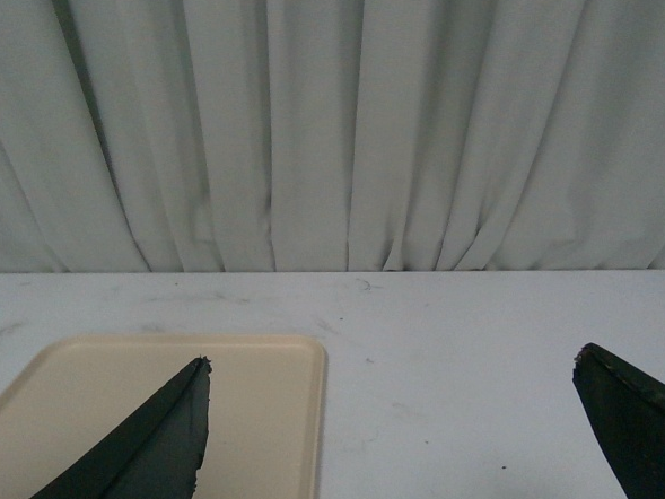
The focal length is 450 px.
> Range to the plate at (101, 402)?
16.9 in.
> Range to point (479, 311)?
21.4 in.
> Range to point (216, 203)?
21.7 in.
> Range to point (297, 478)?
13.9 in.
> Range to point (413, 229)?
22.7 in.
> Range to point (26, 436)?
15.6 in.
